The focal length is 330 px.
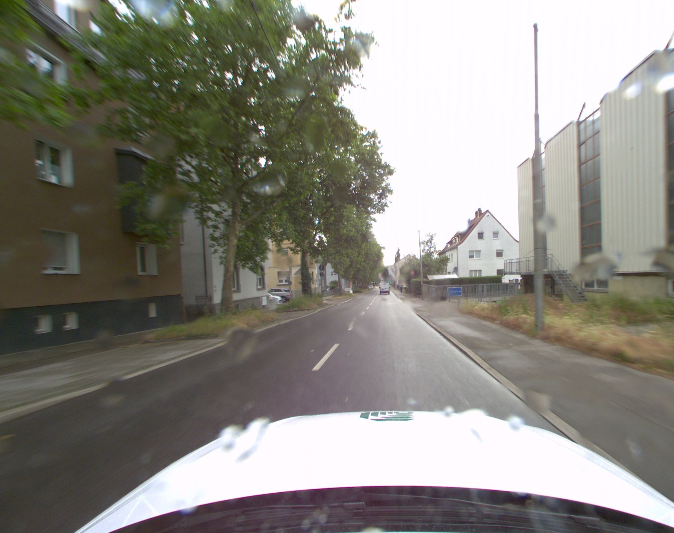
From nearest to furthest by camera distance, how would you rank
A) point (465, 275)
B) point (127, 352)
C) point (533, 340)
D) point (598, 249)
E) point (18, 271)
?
point (533, 340), point (127, 352), point (18, 271), point (598, 249), point (465, 275)

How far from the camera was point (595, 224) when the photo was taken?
16087mm

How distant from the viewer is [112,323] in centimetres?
1515

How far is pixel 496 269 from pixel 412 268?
1323cm

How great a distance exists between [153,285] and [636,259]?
2313 cm

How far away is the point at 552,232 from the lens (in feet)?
67.4

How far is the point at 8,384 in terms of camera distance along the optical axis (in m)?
6.58

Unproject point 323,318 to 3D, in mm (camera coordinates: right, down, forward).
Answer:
(-555, 2736, 17424)

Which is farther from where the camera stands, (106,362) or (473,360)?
(106,362)

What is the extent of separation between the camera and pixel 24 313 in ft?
38.8

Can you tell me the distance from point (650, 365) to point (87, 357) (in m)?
12.6

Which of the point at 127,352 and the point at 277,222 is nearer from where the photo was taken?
the point at 127,352

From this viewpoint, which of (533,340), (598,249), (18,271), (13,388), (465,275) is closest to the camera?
(13,388)

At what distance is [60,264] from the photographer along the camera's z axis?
13548 mm

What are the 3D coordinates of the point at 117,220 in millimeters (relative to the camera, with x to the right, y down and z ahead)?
(-9266, -1883, 15756)

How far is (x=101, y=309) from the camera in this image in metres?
14.6

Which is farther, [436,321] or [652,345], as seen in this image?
[436,321]

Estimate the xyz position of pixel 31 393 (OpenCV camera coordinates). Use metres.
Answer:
(-4.55, 1.92, 5.55)

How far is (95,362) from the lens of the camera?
8.44 meters

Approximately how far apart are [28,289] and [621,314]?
63.4 ft

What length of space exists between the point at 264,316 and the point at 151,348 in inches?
201

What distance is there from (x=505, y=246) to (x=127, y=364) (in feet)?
156

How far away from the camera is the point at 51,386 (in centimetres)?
597
